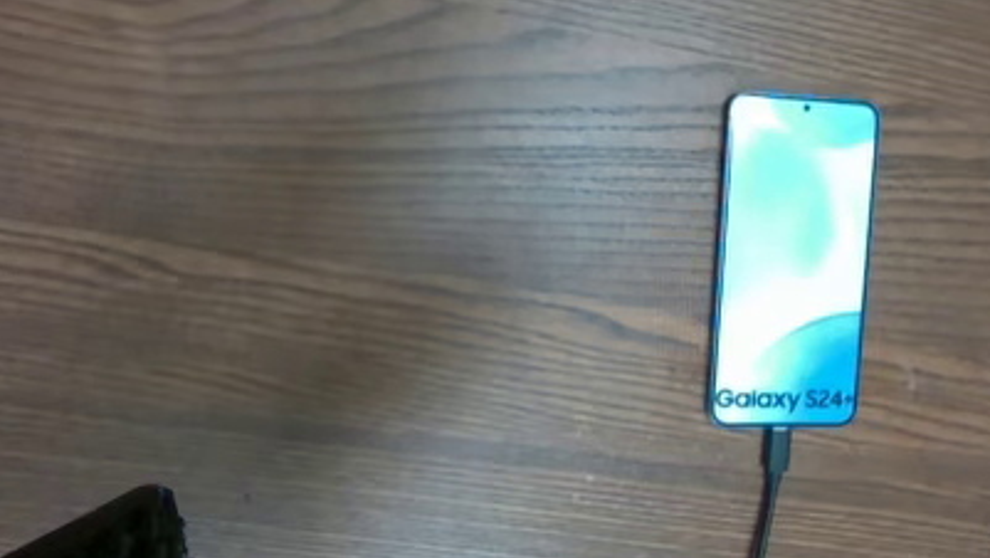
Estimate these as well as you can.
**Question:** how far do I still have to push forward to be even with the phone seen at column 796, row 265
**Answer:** 0.268 m along the approach axis.

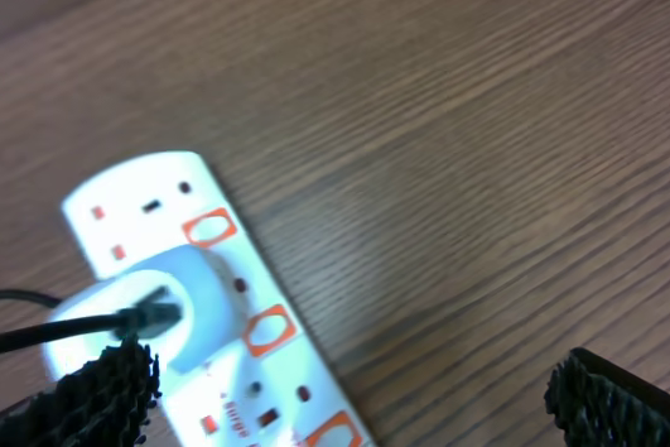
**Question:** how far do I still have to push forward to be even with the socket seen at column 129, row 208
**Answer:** 0.099 m along the approach axis.

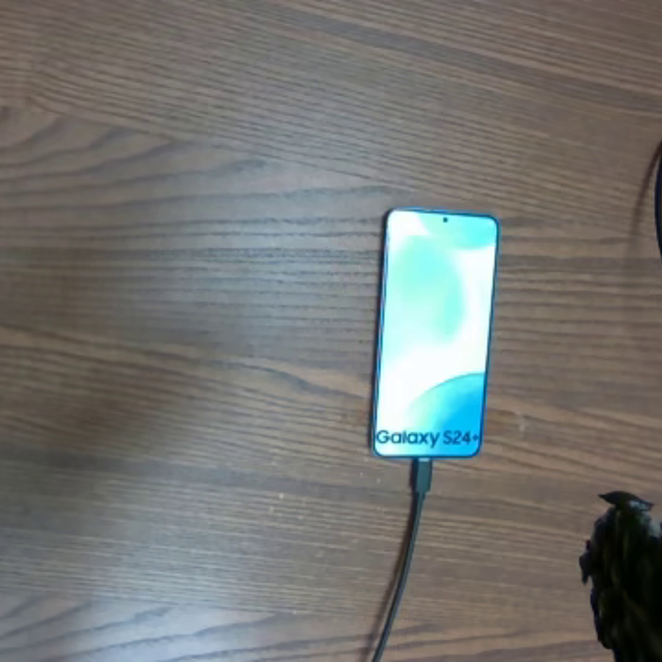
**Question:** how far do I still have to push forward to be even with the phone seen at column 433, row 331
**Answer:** 0.270 m along the approach axis.

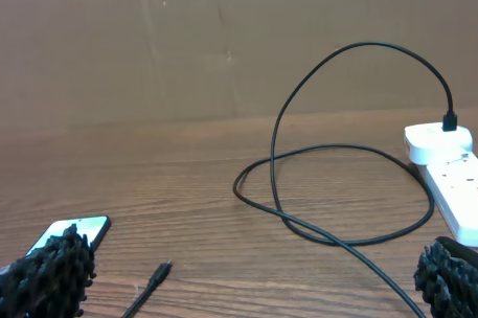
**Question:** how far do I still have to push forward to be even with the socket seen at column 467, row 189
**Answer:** 0.214 m along the approach axis.

